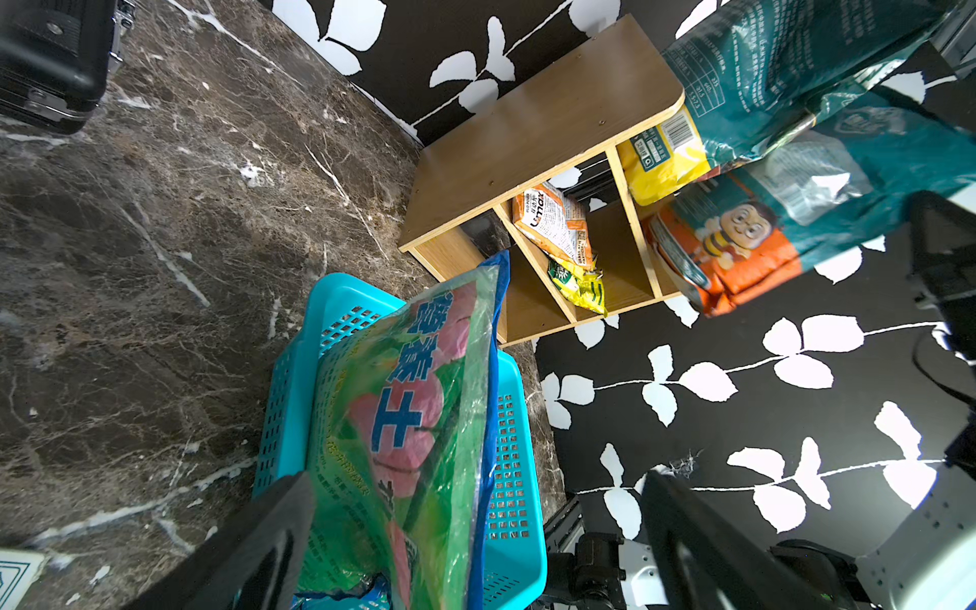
Query: How far ahead of the fingertips, along the gripper's axis, is the blue perforated basket at 347,303? Use centimetres. A rough figure will do.
Result: About 18cm
Query: Which side would I find the blue perforated basket at 347,303 on relative to my fingers, left or right?
Result: Left
